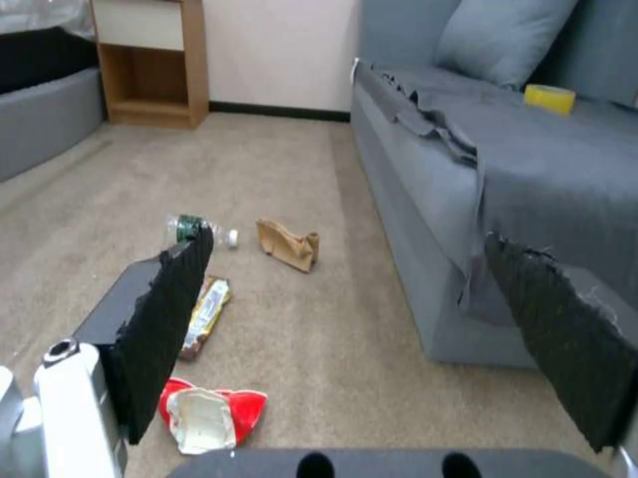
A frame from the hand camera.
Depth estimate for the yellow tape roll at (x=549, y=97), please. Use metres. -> 0.855
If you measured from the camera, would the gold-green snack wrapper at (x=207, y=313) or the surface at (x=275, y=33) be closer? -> gold-green snack wrapper at (x=207, y=313)
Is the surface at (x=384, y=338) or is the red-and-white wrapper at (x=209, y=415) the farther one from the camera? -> surface at (x=384, y=338)
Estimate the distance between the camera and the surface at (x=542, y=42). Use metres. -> 1.040
